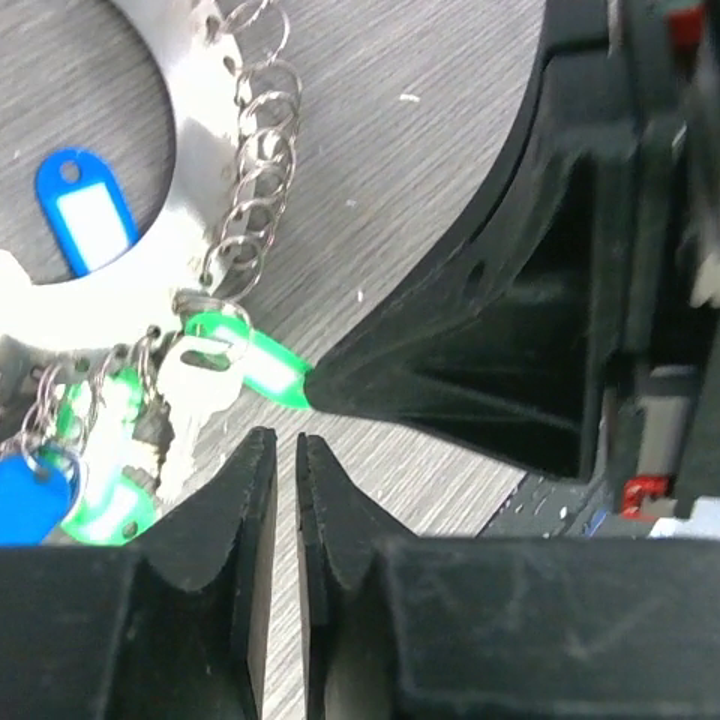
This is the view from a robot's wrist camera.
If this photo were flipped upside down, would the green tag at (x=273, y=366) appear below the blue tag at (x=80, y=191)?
no
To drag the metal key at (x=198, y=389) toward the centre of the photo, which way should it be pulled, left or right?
right
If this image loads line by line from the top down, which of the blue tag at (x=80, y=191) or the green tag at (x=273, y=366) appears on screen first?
the blue tag
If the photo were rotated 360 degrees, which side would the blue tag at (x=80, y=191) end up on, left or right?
left
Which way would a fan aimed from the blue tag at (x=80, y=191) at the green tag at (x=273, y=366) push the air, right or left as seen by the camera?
right
